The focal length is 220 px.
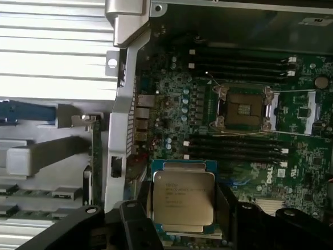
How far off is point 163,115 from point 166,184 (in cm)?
22.2

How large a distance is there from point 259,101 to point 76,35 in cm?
31.7

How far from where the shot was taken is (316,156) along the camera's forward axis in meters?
0.35

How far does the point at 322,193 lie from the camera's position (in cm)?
35.3

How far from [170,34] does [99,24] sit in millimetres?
139

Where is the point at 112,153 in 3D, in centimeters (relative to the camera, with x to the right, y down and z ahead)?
(-4.9, 2.7, 20.5)

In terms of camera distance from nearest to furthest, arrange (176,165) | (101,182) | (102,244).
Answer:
(102,244) < (176,165) < (101,182)

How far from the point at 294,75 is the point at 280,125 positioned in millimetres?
82

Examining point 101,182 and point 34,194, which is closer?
point 101,182

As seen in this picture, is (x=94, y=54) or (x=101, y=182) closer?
(x=101, y=182)

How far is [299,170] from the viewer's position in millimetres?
354

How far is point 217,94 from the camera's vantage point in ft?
1.15

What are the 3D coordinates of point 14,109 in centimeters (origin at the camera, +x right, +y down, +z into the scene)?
(-16.7, -1.7, 24.2)

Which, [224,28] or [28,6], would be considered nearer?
[224,28]

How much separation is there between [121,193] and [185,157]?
15.9 centimetres

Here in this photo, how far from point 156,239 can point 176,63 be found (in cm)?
30.8

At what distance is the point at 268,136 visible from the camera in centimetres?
35.3

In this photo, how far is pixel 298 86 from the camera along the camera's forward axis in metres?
0.35

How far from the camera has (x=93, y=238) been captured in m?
0.09

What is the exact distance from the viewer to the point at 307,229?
0.08 meters

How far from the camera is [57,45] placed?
14.62 inches

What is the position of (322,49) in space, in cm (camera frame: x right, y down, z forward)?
(22.0, -10.7, 31.5)

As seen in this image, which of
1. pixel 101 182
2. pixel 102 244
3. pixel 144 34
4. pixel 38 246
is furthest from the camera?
pixel 101 182
